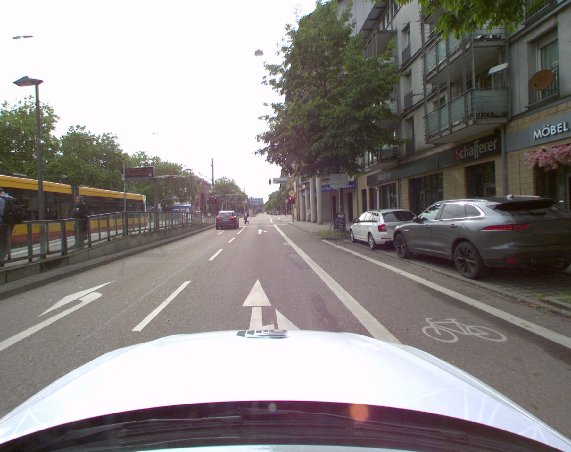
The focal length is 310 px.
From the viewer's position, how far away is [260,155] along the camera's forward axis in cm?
1794

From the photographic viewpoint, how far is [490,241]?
20.8 feet

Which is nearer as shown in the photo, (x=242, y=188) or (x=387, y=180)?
(x=387, y=180)

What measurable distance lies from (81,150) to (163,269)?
53243mm

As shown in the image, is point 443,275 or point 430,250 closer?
point 443,275

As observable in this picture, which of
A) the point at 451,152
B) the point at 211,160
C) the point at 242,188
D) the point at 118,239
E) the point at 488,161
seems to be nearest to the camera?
the point at 118,239

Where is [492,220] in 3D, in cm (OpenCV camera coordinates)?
(391, -12, 631)

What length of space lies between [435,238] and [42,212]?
982 centimetres

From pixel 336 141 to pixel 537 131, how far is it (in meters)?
6.91

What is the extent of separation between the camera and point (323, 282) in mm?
6612

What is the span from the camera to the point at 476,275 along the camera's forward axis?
6728 millimetres

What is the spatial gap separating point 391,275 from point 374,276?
382 millimetres

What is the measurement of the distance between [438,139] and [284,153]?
7399 millimetres

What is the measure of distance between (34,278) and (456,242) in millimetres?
9306

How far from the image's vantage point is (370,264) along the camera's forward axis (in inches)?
346

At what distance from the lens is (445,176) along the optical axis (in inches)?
625

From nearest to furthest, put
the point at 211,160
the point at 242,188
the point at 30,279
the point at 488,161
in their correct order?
the point at 30,279 → the point at 488,161 → the point at 211,160 → the point at 242,188

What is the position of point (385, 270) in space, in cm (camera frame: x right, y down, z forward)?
(239, 105, 785)

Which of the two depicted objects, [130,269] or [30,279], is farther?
[130,269]

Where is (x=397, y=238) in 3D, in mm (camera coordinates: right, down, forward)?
(3385, 362, 9923)

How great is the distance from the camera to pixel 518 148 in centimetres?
1150

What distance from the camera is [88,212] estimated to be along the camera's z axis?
8896 millimetres

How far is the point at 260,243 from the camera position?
1476cm
